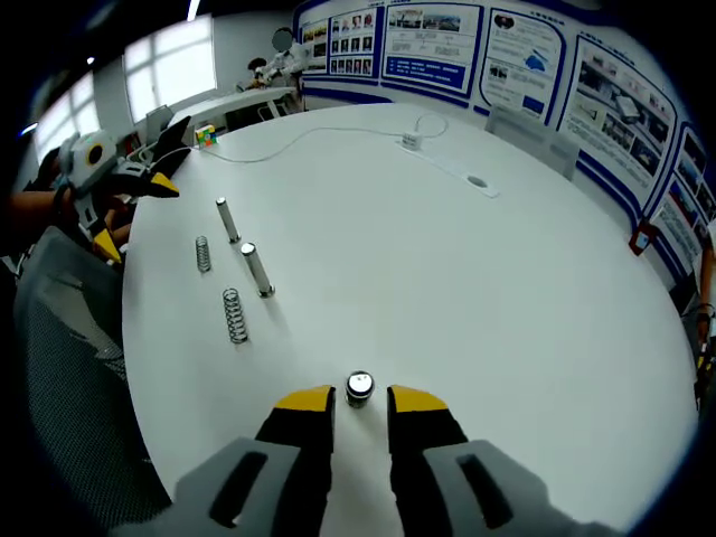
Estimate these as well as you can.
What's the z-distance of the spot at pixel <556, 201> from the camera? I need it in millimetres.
Around 406 millimeters.

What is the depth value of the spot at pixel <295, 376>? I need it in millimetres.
Around 163 millimeters.

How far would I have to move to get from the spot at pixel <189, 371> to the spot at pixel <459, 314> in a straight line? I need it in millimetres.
Around 249 millimeters.

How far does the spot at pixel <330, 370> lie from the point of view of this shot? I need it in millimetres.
Around 168 millimeters.

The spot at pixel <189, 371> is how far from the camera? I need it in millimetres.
Around 151 millimeters.

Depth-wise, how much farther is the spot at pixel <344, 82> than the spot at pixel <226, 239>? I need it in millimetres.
Around 2286 millimeters.

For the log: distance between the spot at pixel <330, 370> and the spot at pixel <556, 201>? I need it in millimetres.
Around 604 millimeters.

